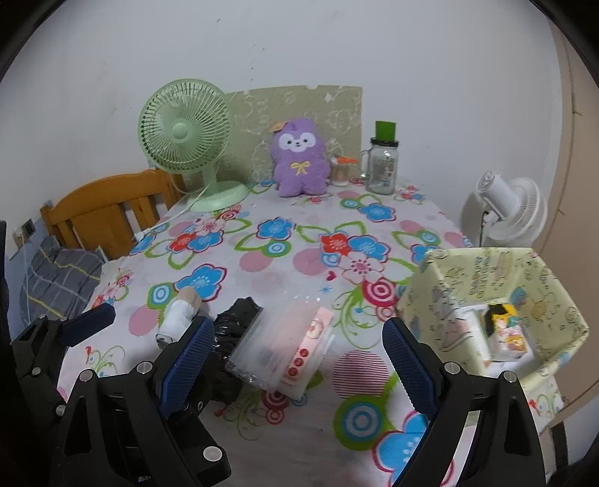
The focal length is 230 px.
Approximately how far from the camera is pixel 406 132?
1.847 ft

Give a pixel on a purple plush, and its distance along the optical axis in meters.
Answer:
(300, 159), 0.513 meters

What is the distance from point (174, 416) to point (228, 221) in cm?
44.2

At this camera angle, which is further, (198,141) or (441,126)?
(441,126)

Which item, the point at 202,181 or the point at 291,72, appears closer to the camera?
the point at 291,72

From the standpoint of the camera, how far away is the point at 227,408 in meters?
0.18

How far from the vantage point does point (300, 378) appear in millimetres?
185

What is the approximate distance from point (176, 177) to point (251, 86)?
353mm

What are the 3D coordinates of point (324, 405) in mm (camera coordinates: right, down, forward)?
(24, 137, 180)

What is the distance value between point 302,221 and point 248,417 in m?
0.36

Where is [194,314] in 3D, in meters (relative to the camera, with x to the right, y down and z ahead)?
(-0.112, 0.063, 0.229)

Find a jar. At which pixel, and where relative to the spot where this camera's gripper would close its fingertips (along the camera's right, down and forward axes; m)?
(382,171), offset (0.203, -0.244, 0.376)

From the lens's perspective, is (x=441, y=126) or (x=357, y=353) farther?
(x=441, y=126)

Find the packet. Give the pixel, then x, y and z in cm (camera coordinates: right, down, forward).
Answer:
(281, 348), at (-1.5, 8.4, 20.0)

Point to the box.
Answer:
[498, 289]

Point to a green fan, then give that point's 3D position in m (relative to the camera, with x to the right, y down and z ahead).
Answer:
(185, 129), at (-0.219, -0.249, 0.364)

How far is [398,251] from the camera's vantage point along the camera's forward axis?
354 millimetres

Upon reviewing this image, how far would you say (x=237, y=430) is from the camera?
0.16m

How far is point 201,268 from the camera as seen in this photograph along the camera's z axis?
0.35 m

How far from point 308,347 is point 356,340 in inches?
2.45

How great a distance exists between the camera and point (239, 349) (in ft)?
0.61

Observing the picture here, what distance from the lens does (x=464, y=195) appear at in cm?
67.0
